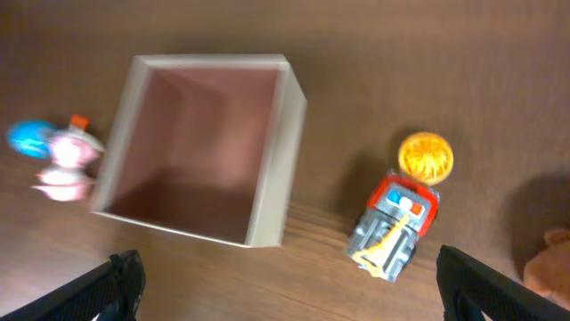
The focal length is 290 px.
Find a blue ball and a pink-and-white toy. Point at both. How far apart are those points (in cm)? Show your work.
Blue ball: at (30, 133), depth: about 44.6 cm
Pink-and-white toy: at (76, 148), depth: about 42.6 cm
Gap in the image plane: about 8.9 cm
Depth gap = 44.6 - 42.6 = 2.0 cm
Total distance = sqrt(gap in the image plane^2 + depth gap^2) = sqrt(8.9^2 + 2.0^2) = 9.1 cm
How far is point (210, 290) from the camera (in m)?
0.357
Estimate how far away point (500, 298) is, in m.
0.067
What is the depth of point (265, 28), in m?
0.444
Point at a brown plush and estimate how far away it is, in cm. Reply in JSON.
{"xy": [547, 268], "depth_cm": 24.7}
